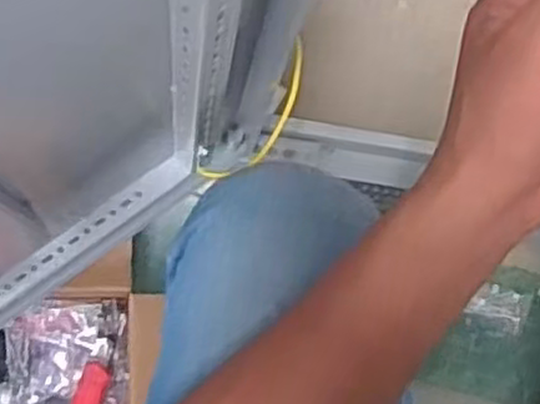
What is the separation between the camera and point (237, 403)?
388mm

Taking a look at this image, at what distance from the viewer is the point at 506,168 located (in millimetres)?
361

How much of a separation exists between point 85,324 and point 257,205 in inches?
17.33

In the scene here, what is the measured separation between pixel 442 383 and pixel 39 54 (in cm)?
63.6

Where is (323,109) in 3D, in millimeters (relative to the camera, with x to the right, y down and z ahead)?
(66, -116, 1067)

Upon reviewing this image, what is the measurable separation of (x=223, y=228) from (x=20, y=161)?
0.14 metres

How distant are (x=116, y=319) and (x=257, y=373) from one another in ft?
1.51

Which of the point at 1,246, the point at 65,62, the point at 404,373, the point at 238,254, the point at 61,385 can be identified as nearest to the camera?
the point at 404,373

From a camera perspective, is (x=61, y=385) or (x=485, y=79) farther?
(x=61, y=385)

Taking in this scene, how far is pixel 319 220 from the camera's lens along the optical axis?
433mm

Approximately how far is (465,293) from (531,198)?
0.05 metres

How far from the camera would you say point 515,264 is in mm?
952

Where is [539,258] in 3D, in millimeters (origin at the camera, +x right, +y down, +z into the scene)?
(299, 64, 958)

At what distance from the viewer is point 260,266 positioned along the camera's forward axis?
428 mm

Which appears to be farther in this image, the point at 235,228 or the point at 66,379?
the point at 66,379

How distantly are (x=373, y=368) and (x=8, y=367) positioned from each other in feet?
1.73

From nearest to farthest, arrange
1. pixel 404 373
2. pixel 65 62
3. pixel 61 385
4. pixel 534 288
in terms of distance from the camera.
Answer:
1. pixel 404 373
2. pixel 65 62
3. pixel 61 385
4. pixel 534 288

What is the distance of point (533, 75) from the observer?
0.35 metres

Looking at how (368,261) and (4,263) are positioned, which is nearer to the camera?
(368,261)

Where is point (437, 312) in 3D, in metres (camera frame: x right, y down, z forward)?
(0.075, 0.050, 0.382)

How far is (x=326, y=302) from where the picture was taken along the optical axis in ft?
1.25

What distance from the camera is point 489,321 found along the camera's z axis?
3.091ft

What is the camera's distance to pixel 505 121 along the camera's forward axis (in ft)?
1.16
